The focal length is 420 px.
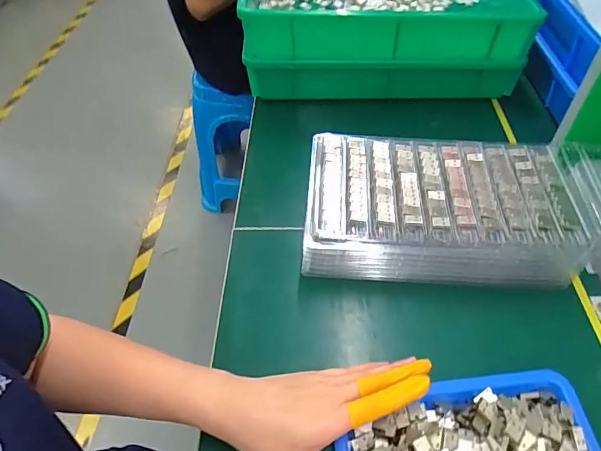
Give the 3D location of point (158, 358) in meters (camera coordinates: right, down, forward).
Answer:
(-0.119, 0.114, 0.382)

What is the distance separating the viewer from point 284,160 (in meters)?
0.61

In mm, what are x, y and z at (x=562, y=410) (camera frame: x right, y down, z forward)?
(225, 159, 335)

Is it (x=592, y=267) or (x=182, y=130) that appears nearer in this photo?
(x=592, y=267)

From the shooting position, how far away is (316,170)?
0.47 m

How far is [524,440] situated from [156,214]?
5.009ft

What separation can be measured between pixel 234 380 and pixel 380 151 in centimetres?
29.1

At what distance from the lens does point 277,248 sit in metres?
0.51

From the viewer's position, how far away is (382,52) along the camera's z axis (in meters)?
0.60

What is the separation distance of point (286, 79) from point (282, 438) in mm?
514

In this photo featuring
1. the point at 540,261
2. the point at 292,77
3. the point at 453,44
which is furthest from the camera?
the point at 292,77

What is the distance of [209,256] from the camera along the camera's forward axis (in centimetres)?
181.2

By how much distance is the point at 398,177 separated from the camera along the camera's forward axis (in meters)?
0.46

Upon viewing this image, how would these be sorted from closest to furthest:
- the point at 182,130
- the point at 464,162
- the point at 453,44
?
1. the point at 464,162
2. the point at 453,44
3. the point at 182,130

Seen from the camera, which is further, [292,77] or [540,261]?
[292,77]

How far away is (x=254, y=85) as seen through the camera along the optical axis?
0.69 metres

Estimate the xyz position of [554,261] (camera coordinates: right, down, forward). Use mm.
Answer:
(265, 37, 411)

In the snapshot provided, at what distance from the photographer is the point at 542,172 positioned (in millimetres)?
460

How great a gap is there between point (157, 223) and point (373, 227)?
53.51 inches

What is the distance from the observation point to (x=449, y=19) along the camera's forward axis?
1.866 feet

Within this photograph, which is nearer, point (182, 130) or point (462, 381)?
point (462, 381)

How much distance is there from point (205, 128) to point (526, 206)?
1.13 meters

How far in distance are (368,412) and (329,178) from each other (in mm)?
245
